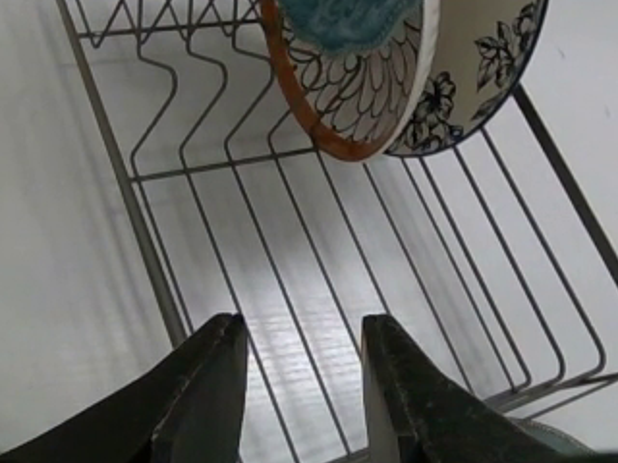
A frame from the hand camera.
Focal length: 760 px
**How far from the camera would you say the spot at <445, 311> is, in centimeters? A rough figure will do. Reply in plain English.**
Seen from the camera, the spot at <445, 311> lies at a depth of 50 centimeters.

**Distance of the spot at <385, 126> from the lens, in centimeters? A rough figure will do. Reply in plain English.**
The camera is separated from the spot at <385, 126> by 41 centimeters.

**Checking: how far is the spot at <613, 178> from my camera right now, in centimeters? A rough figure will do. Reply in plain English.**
The spot at <613, 178> is at a depth of 61 centimeters.

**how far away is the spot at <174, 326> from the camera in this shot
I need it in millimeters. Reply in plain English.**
Seen from the camera, the spot at <174, 326> lies at a depth of 398 millimeters.

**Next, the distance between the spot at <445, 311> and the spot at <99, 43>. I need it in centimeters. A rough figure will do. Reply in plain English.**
Straight-line distance, the spot at <445, 311> to the spot at <99, 43>: 29 centimeters.

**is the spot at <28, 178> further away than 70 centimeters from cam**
No

